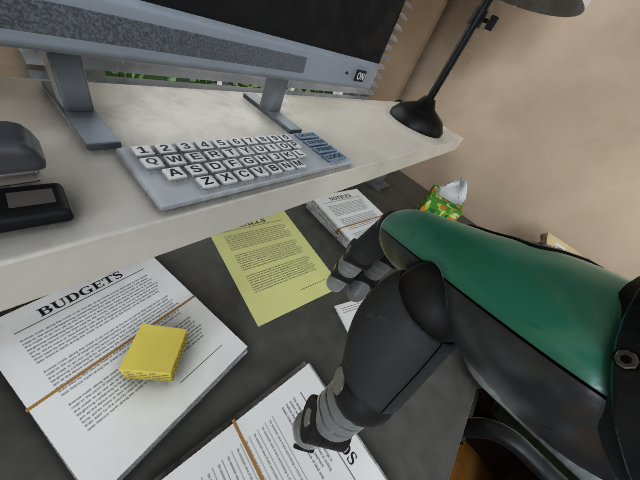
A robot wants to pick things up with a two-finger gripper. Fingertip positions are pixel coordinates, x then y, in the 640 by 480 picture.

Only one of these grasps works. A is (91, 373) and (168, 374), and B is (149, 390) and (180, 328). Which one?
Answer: B

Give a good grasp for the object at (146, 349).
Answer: [[129, 340], [196, 342]]

